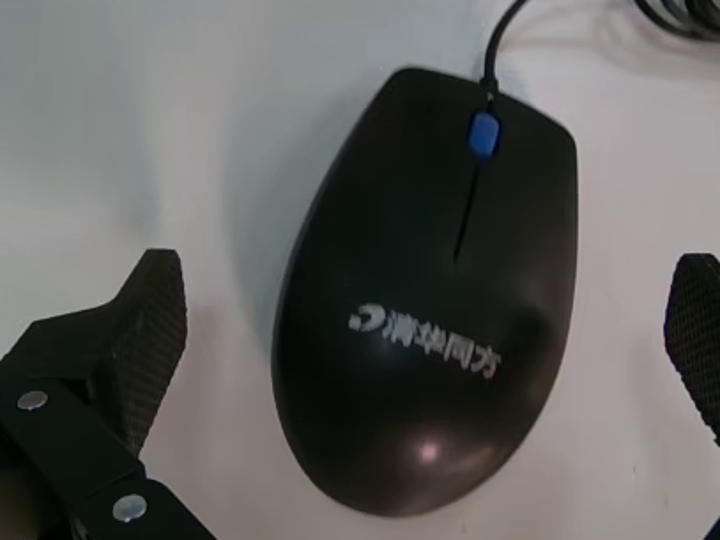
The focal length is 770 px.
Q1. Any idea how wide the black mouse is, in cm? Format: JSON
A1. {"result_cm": 6.4}

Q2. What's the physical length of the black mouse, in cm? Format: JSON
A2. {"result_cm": 10.6}

